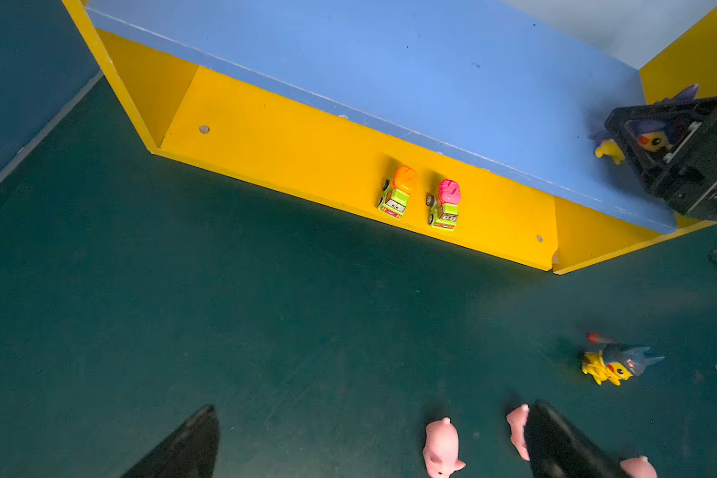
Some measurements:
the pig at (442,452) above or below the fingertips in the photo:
below
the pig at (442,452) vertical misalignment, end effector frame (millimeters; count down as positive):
198
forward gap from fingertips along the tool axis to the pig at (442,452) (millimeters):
102
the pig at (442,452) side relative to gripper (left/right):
right
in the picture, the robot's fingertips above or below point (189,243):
below
